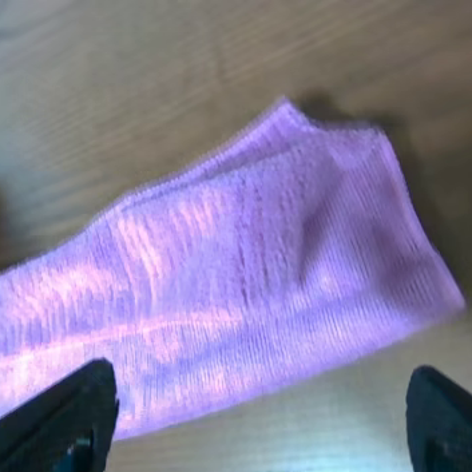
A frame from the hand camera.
Report the distance the cloth at pixel <253, 272> lies ahead of the fingertips along the gripper's heading. Report lengths in cm. A rough figure will do.
9 centimeters
Tell me if the tool tip is pointed at the cloth at pixel <253, 272> with no more than 2.6 centimeters of miss. (Y/N)
Y
